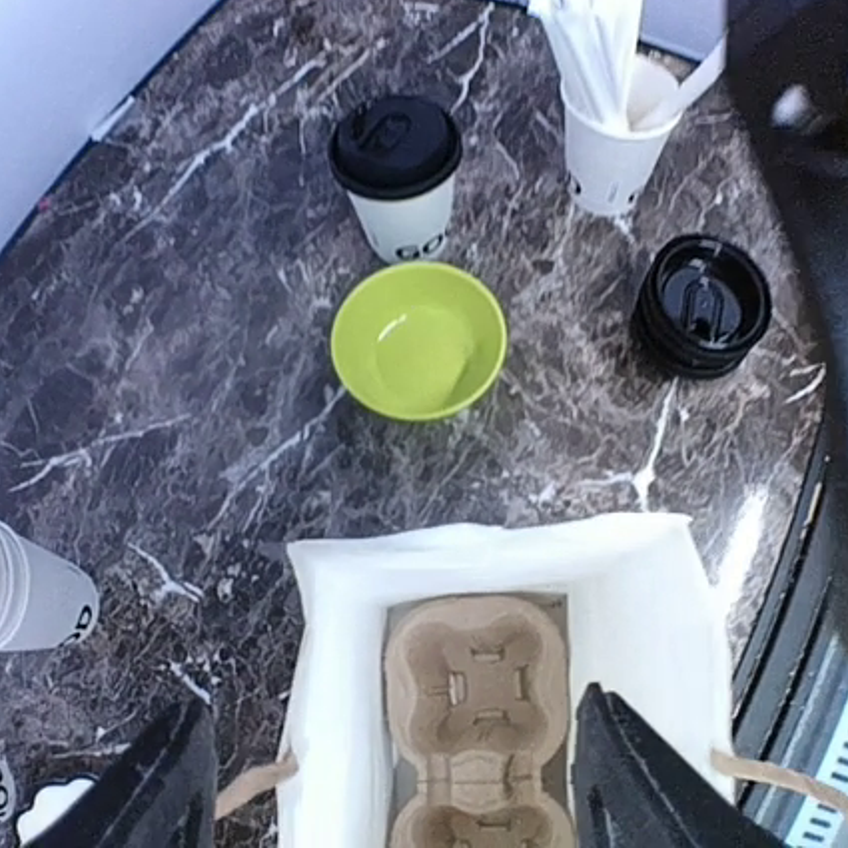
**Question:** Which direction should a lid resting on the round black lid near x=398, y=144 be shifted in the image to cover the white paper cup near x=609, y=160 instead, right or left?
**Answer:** Right

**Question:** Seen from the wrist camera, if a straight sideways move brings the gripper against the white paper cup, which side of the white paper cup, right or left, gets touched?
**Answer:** Left

